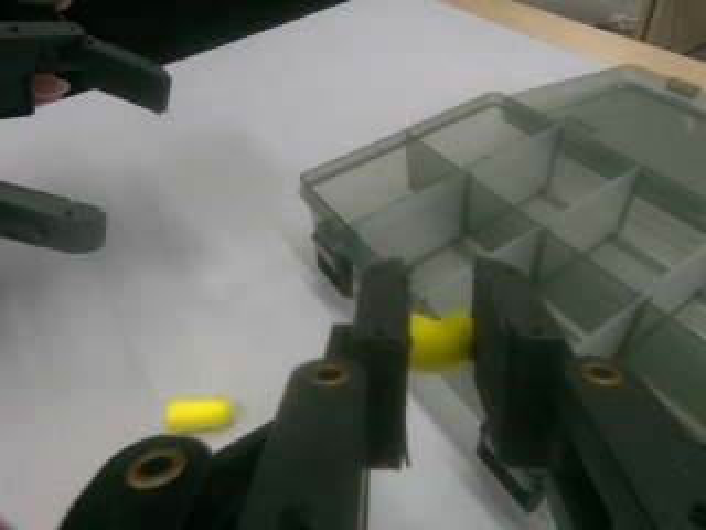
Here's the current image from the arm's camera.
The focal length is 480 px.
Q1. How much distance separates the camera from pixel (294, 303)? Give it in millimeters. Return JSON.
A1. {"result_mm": 239}

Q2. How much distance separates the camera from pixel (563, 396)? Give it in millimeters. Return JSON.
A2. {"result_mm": 66}

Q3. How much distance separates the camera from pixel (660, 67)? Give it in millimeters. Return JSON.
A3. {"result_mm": 388}

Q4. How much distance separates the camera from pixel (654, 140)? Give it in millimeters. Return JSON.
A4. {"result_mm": 279}

